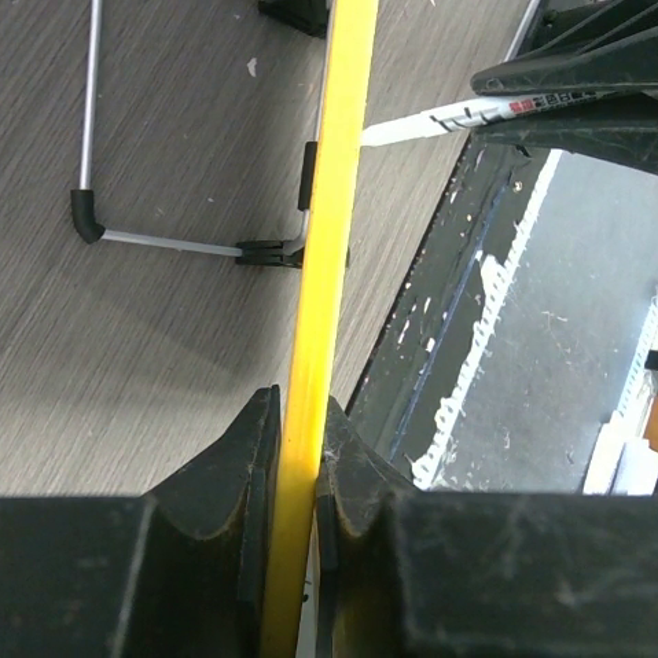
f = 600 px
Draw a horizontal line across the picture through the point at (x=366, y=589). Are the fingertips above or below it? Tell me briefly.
The fingertips appear above the point at (x=366, y=589) in the picture.
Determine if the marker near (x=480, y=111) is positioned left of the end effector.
no
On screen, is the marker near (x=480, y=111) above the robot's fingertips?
Yes.
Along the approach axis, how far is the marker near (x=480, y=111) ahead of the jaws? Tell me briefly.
129 mm ahead.
